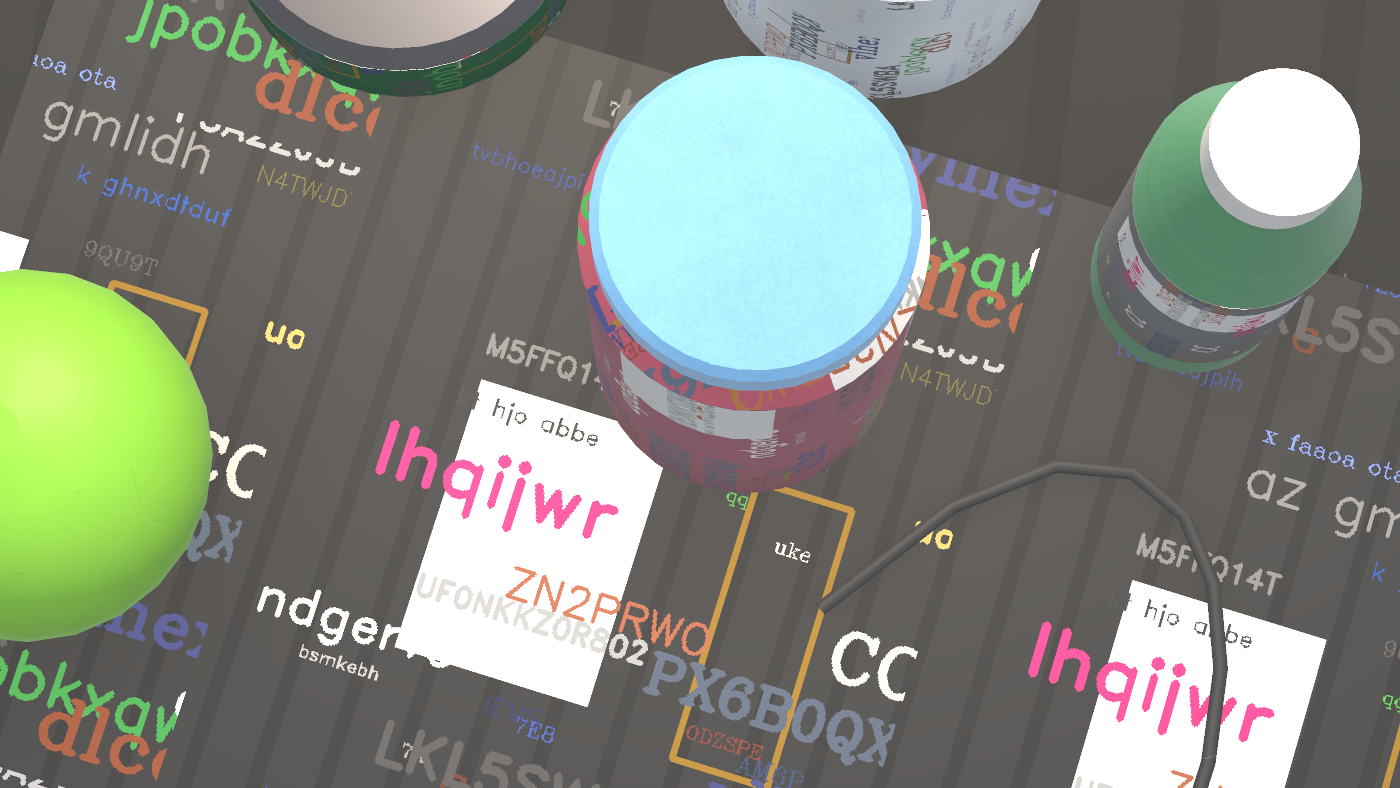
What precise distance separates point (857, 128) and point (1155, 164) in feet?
0.26

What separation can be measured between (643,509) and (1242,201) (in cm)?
19.1

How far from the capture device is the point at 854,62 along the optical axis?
2.714ft

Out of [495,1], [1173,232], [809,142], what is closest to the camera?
[809,142]

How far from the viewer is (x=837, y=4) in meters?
0.78

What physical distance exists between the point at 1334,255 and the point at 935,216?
130mm

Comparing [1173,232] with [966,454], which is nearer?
[1173,232]

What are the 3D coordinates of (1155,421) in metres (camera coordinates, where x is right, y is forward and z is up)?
(0.107, 0.852, -0.006)

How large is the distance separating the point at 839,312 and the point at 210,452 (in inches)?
7.08

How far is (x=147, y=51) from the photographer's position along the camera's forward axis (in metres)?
0.87

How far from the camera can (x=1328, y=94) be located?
28.29 inches

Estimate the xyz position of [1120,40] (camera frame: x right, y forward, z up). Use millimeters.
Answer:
(101, 867, 85)

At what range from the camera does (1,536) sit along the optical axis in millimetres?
776

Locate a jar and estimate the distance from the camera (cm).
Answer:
(751, 270), 70.2 cm

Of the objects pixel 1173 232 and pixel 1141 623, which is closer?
pixel 1173 232

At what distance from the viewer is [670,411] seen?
0.75 meters

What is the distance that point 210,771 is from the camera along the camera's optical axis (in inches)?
33.05

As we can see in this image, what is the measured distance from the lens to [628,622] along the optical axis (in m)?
0.84
